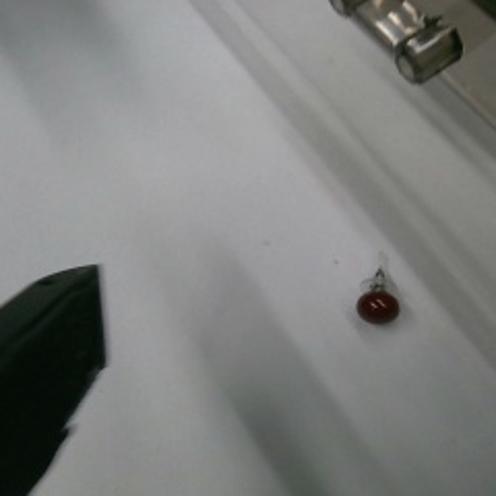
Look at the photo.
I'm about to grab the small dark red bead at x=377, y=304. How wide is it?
It measures about 1.0 cm.
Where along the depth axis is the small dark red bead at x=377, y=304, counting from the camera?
Around 11.9 cm.
